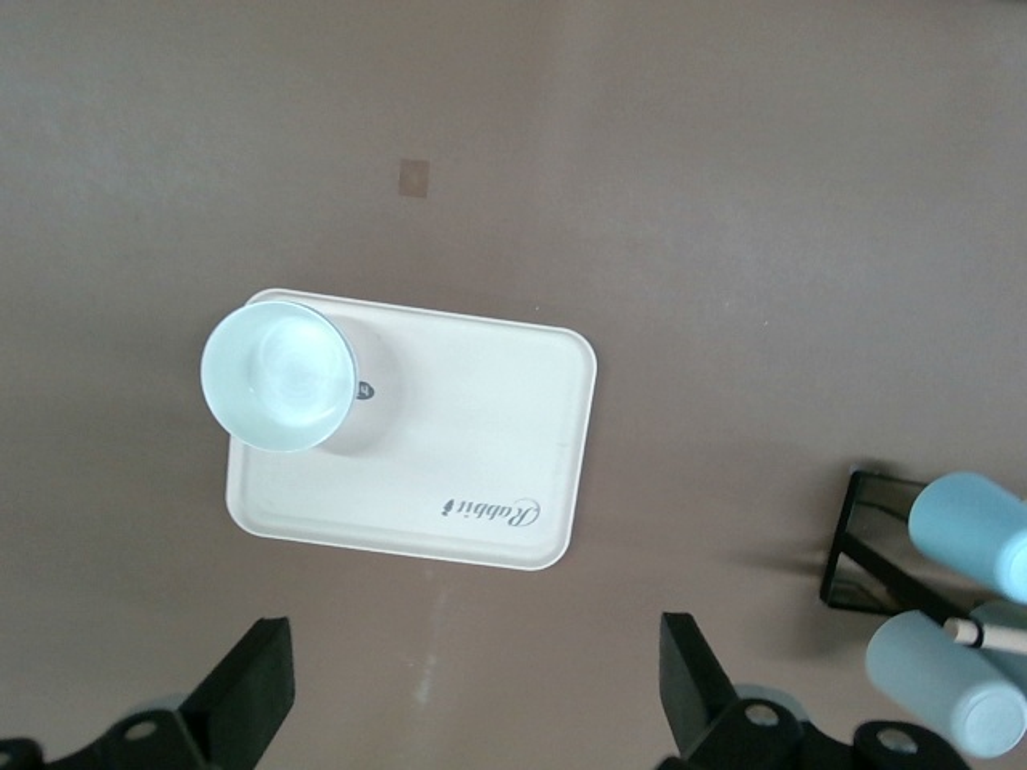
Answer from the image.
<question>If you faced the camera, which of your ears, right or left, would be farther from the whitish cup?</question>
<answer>Left</answer>
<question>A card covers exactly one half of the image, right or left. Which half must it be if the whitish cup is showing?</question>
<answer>Right</answer>
